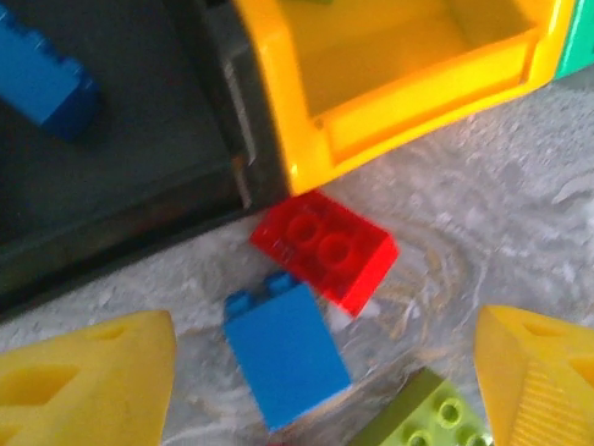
- Given the long blue brick at pixel column 4, row 62 and the orange-yellow bin at pixel column 432, row 99, which one is closer to the end-effector's fingertips?
= orange-yellow bin
- The orange-yellow bin at pixel column 432, row 99: which way does the black bin at pixel column 138, row 117 have to move to get there, right or left?
= right
